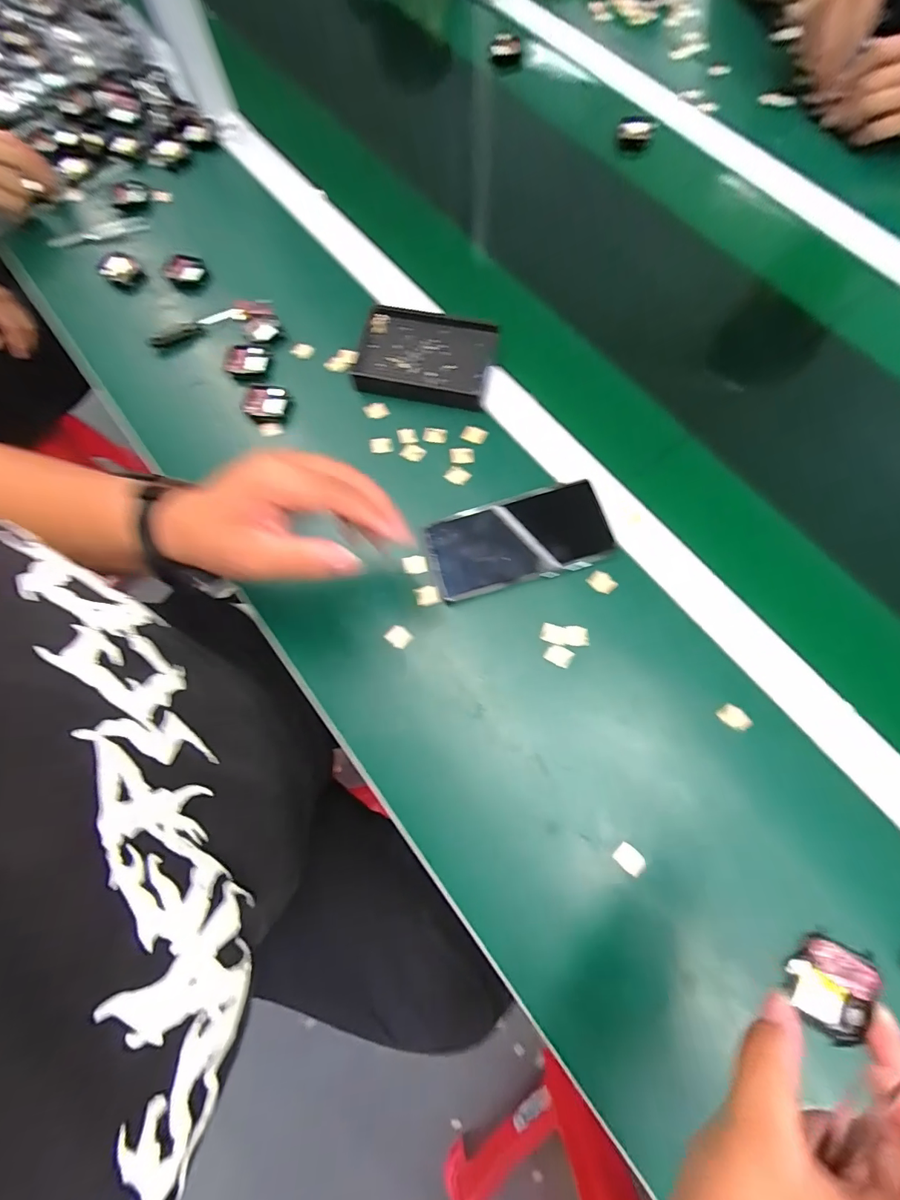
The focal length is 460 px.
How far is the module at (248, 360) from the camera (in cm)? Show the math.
Edges: (223, 363), (272, 363)
Physical size parallel to the image plane ≈ 5.2 cm
Size in pixels = 272 − 223 = 49 px
Depth = focal length × physical size ÷ size in pixels = 460 × 5.2 ÷ 49 = 48.8 cm
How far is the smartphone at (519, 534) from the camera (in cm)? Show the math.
Edges: (428, 567), (605, 516)
Physical size parallel to the image plane ≈ 16.6 cm
Size in pixels = √((605 − 428)² + (567 − 516)²) = 184 px
Depth = focal length × physical size ÷ size in pixels = 460 × 16.6 ÷ 184 = 41.5 cm
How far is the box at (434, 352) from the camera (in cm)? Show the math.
Edges: (359, 342), (493, 364)
Physical size parallel to the image plane ≈ 14.0 cm
Size in pixels = √((493 − 359)² + (364 − 342)²) = 136 px
Depth = focal length × physical size ÷ size in pixels = 460 × 14.0 ÷ 136 = 47.4 cm
